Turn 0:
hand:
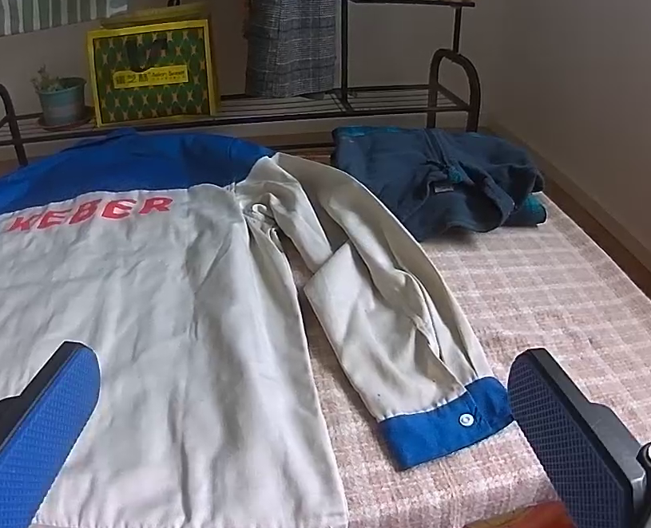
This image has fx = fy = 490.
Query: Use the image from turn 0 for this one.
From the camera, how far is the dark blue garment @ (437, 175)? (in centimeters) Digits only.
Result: 64.3
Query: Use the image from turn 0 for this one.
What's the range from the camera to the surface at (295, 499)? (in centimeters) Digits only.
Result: 33.1
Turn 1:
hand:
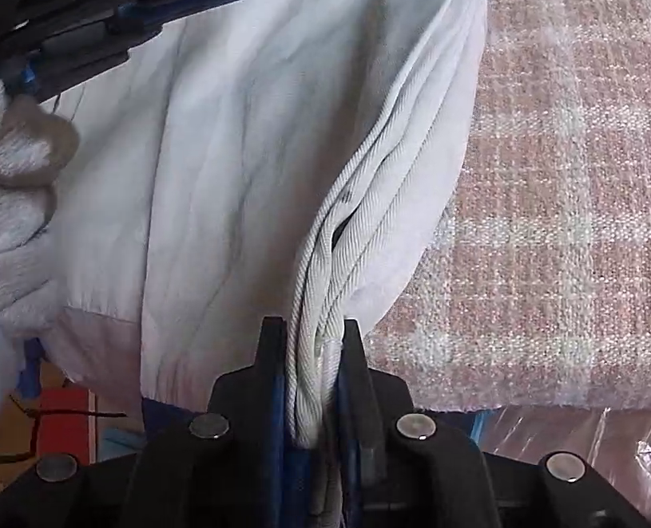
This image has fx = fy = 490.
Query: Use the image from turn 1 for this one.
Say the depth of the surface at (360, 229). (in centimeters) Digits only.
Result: 11.9
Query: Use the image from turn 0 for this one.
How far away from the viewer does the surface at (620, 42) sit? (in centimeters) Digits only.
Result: 106.6
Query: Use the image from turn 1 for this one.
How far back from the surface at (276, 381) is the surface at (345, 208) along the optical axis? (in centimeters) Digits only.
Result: 2.3
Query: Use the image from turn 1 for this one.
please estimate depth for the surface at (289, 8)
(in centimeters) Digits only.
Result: 21.9
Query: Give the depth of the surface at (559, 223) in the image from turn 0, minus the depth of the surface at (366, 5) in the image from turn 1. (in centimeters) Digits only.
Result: 48.5
